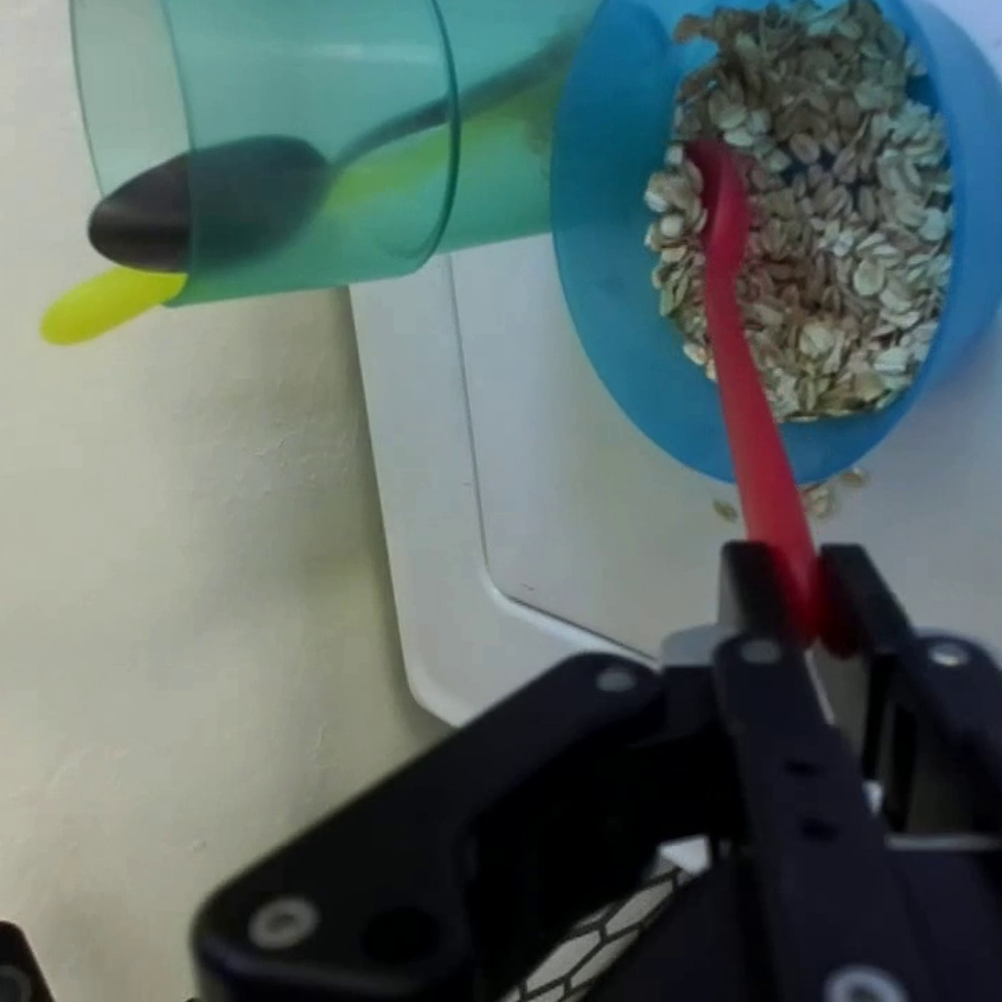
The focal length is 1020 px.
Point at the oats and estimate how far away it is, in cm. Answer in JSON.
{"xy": [852, 265], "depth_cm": 23.7}
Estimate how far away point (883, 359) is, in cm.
23.1
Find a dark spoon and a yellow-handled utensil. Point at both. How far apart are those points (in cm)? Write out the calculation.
Dark spoon: pixel (142, 215), depth ≈ 20.2 cm
Yellow-handled utensil: pixel (110, 306), depth ≈ 21.7 cm
Offset in the image plane ≈ 2.0 cm
Depth offset = 21.7 - 20.2 = 1.5 cm
Distance = sqrt(offset in the image plane^2 + depth offset^2) = sqrt(2.0^2 + 1.5^2) = 2.5 cm
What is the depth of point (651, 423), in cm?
25.7
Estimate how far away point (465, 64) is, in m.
0.220
